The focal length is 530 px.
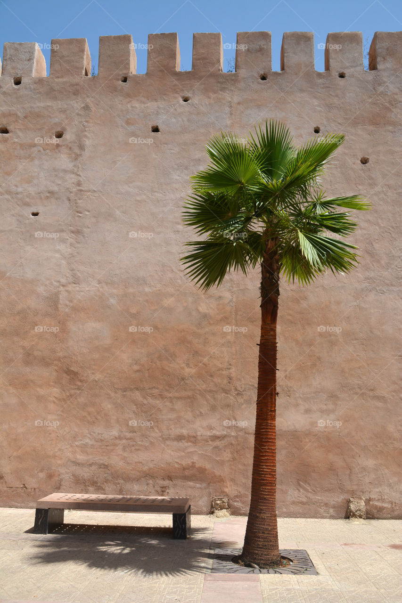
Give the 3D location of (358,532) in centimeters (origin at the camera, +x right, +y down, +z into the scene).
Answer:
(210, 308, 703)

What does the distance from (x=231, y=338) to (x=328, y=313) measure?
1.59m

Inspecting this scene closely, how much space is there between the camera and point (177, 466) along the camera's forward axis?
8078 mm

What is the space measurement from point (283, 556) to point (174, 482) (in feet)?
8.79

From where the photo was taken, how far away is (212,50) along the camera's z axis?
362 inches

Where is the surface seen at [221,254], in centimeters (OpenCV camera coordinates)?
(23, -53, 596)

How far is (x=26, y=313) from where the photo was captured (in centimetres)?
863

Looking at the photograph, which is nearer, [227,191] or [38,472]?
[227,191]

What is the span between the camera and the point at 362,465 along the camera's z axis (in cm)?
790

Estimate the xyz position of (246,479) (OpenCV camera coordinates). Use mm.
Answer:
(681, 2678, 7938)

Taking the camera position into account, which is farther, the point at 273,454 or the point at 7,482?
the point at 7,482

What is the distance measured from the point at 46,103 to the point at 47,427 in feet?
18.2

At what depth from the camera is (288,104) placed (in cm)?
892

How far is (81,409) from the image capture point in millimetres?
8289

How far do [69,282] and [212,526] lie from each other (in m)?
4.36

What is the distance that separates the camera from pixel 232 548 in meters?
6.09

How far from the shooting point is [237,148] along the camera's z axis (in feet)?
18.6

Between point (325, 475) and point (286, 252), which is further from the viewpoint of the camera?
point (325, 475)

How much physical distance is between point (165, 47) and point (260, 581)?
27.5 ft

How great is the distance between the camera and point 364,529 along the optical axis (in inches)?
284

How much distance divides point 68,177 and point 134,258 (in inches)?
73.4
